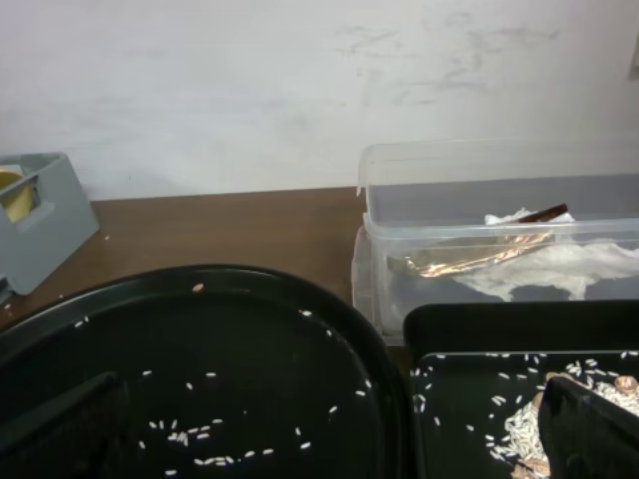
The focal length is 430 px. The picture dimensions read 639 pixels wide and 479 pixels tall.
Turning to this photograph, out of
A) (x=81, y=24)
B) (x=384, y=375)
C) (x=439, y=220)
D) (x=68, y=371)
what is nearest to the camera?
(x=384, y=375)

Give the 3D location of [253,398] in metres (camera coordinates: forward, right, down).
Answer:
(0.303, -0.046, 0.111)

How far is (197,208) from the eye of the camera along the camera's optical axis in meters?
0.61

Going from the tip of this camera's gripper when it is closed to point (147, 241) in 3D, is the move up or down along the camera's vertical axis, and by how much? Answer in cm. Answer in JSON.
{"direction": "up", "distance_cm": 3.2}

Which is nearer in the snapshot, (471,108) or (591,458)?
(591,458)

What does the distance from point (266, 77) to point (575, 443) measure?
1.816 feet

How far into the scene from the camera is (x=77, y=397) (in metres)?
0.08

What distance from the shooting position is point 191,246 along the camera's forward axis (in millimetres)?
513

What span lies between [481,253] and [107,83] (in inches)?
21.08

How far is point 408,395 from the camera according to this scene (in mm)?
277

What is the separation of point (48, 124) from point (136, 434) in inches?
20.16

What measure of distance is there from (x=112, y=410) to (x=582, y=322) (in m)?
0.31

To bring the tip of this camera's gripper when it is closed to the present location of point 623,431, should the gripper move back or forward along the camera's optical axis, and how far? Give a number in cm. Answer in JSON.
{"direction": "back", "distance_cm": 2.8}

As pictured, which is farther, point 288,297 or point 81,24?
point 81,24

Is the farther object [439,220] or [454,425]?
[439,220]

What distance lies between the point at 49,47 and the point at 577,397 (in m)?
0.69

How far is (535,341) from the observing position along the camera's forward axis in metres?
0.31

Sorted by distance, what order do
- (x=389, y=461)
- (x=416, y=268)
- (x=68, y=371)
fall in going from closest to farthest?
(x=389, y=461) < (x=416, y=268) < (x=68, y=371)

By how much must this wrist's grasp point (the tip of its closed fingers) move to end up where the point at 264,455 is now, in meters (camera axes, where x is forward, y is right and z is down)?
(0.169, -0.036, 0.097)

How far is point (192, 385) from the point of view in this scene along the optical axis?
12.58 inches

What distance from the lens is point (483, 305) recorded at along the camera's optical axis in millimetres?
303

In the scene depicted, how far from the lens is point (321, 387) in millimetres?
305

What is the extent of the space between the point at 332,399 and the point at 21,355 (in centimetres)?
27.1

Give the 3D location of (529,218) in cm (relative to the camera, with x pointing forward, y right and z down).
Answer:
(38.9, 19.2, -1.9)

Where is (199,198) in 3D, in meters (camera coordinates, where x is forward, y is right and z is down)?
(0.637, -0.176, -0.059)

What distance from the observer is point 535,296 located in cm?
36.2

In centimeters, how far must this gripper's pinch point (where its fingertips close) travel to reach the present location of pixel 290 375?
23.2
